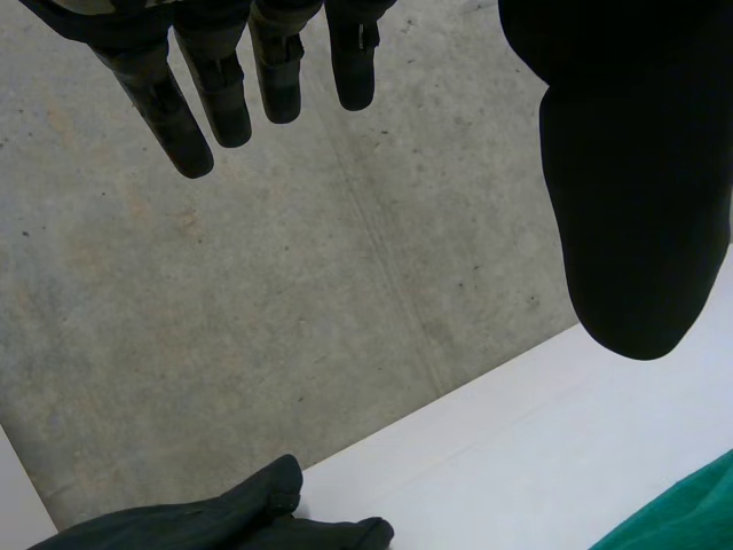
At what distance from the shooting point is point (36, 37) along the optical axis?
1.948ft

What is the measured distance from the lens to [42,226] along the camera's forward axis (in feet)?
1.961

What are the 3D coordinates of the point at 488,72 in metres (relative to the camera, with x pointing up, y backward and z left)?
(0.344, -0.746, -0.202)

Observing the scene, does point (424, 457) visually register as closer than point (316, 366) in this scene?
Yes

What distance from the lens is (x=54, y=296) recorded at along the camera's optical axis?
602 mm

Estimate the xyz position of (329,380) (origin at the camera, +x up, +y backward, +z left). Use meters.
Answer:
(-0.157, -0.689, 0.059)

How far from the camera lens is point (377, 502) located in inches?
20.25

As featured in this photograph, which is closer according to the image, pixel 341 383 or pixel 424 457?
pixel 424 457

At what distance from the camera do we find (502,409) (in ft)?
1.973

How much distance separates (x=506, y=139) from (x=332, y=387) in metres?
0.499

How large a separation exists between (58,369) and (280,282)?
1.044 ft

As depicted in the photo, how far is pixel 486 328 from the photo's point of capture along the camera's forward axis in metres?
0.751

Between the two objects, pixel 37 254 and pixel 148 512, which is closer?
pixel 148 512

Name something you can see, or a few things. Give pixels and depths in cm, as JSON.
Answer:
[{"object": "dark clothes", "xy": [229, 517], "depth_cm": 41.2}]

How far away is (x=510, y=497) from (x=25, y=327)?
2.079 ft

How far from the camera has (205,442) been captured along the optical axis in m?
0.648

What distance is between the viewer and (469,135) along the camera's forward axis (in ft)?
2.425

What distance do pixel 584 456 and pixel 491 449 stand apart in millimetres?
108
